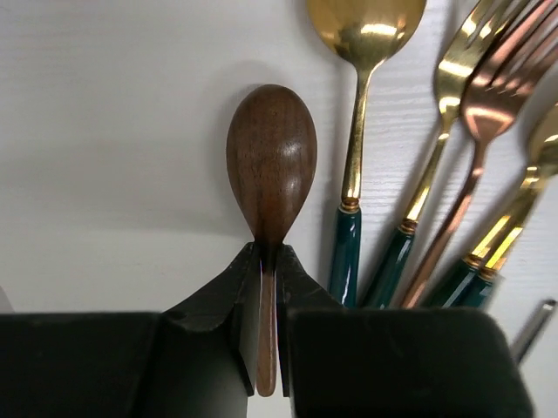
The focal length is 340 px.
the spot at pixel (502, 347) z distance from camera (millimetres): 33
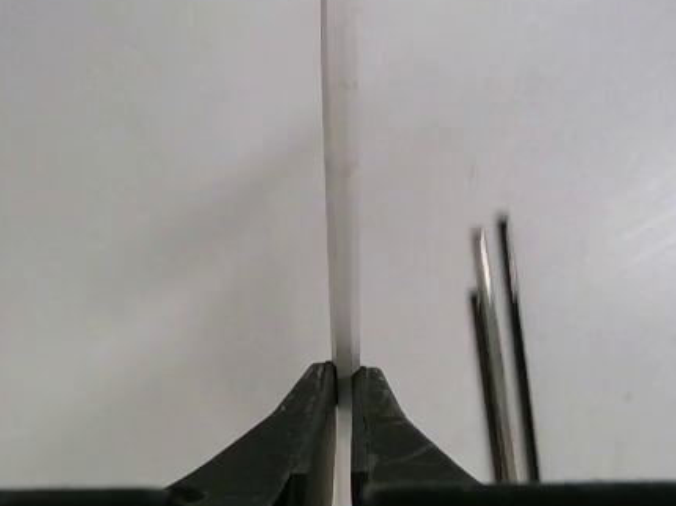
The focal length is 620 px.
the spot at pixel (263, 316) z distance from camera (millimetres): 242
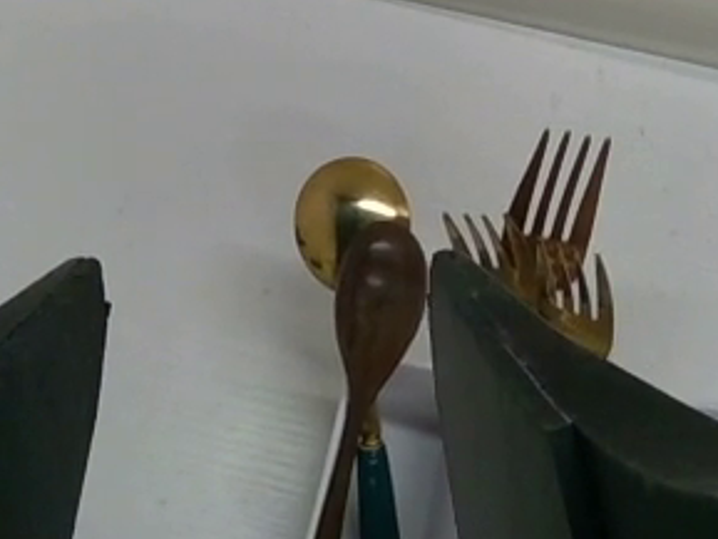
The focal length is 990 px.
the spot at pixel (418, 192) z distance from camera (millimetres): 453
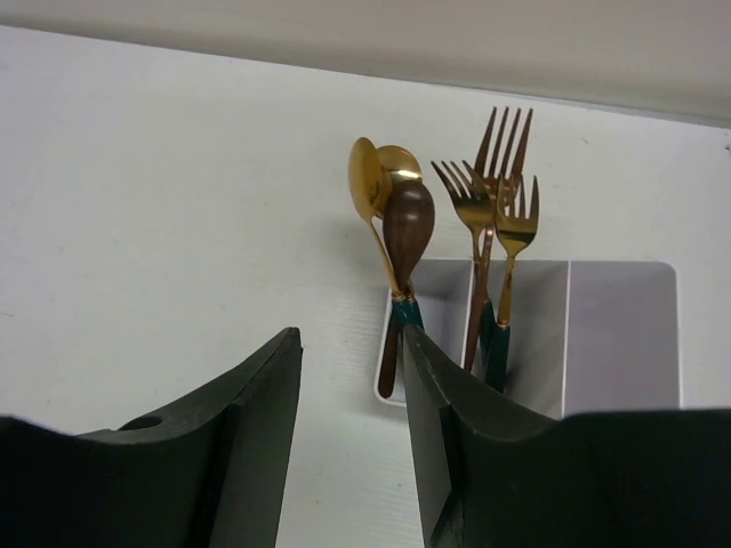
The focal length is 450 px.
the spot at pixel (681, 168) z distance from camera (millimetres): 399
